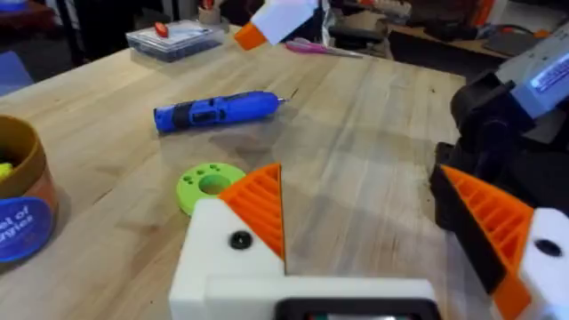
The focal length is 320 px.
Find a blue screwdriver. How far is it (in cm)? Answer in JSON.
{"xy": [247, 106], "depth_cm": 52.5}
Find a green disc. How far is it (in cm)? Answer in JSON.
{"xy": [210, 177], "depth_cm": 40.6}
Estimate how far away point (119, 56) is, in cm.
72.1
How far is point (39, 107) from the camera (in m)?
0.525
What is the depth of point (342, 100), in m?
0.651
